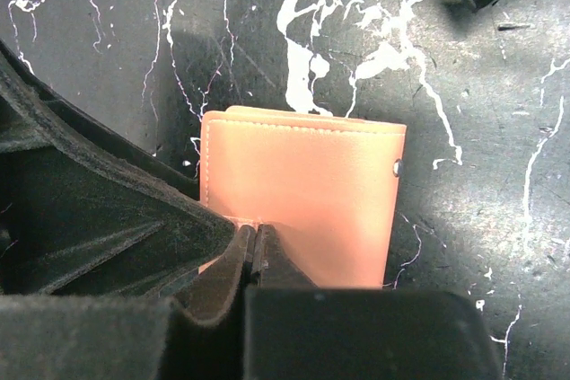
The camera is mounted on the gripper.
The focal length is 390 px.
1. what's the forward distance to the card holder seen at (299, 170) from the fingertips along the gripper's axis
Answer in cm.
about 1.6 centimeters
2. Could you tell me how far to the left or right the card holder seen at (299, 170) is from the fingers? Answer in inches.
right: 0.6 inches
